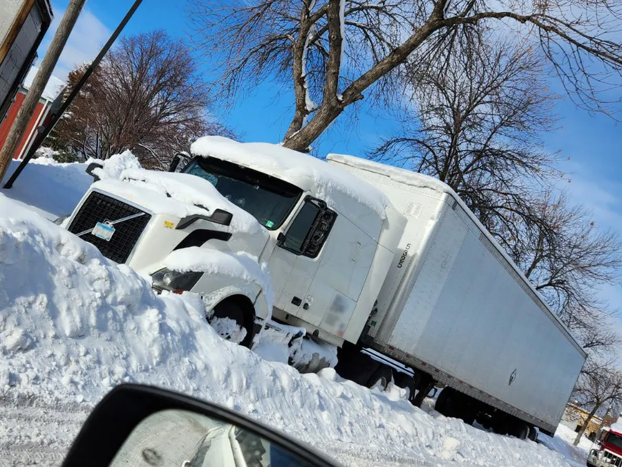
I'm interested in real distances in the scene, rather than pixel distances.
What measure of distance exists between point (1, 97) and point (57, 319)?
1149 centimetres

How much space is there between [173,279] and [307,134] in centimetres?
958

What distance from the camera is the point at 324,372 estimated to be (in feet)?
32.1

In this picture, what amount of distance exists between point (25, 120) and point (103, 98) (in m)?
30.6

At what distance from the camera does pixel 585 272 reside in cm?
3670

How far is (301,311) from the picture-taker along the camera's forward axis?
32.7ft

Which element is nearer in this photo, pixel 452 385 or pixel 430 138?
pixel 452 385

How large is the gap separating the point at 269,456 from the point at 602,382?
61.0 m

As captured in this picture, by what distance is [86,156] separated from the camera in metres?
43.1

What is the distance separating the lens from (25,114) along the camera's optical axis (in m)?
10.6

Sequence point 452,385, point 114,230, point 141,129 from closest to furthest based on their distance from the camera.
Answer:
1. point 114,230
2. point 452,385
3. point 141,129

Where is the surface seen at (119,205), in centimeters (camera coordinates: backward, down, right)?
(-772, -34, -227)

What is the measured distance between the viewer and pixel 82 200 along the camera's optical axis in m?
7.83

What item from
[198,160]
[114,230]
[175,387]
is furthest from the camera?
[198,160]

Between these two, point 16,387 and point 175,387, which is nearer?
point 16,387

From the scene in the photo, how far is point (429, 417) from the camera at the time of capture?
40.0 ft

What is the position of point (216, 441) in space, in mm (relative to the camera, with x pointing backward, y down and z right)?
(-1715, 542, -246)

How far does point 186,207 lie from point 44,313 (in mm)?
2689

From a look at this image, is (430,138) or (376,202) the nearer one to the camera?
(376,202)

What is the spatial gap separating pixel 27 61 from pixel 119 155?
643cm

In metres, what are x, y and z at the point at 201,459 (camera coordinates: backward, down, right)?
(-1.66, 0.57, -0.28)

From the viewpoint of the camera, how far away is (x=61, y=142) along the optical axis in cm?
4263

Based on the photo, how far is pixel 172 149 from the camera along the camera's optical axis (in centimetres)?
4070
